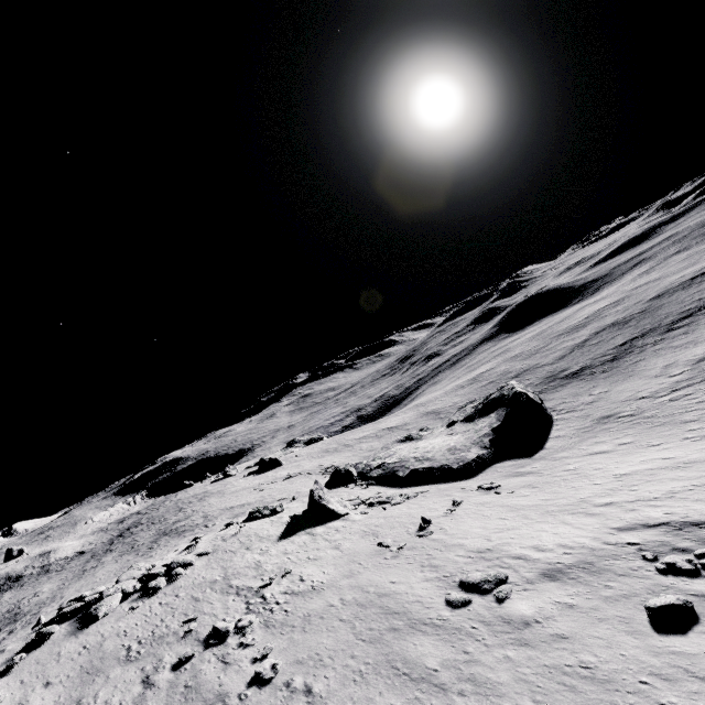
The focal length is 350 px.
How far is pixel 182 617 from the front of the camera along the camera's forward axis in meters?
18.0

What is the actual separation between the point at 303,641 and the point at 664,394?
128 ft

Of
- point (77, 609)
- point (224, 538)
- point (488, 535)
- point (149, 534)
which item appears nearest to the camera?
point (488, 535)

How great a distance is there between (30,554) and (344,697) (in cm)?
9554

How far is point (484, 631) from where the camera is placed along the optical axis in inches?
497

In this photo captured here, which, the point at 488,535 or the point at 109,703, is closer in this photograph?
the point at 109,703

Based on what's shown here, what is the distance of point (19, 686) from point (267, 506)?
18.4 m

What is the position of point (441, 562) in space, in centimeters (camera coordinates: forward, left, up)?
(1784, -449, -1062)

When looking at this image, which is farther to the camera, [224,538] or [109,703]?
[224,538]

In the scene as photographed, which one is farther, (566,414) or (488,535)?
(566,414)

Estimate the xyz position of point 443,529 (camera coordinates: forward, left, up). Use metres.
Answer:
(21.70, -5.60, -10.89)

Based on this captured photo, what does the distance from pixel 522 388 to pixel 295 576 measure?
38.9m

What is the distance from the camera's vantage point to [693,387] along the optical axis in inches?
1293

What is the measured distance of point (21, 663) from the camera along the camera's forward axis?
1670cm

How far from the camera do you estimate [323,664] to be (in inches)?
513

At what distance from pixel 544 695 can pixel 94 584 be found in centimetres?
4306

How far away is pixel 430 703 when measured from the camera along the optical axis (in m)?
10.5

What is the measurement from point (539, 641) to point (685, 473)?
15.1m

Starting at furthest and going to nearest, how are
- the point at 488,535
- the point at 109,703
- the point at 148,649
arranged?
the point at 488,535 > the point at 148,649 > the point at 109,703

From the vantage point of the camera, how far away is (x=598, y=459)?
26234mm

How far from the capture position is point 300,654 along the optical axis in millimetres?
13844

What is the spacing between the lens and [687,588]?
12.2 metres

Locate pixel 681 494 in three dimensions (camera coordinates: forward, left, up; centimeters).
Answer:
(1800, -1679, -723)
